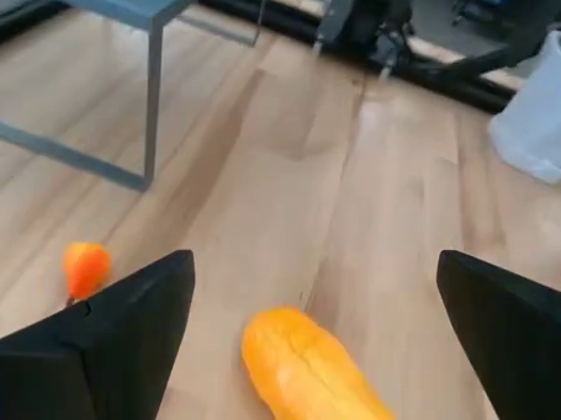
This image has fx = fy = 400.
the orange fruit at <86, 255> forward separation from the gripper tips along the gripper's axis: 13.3 centimeters
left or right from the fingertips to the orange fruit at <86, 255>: Left
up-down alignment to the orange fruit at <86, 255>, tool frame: 6.5 centimeters down
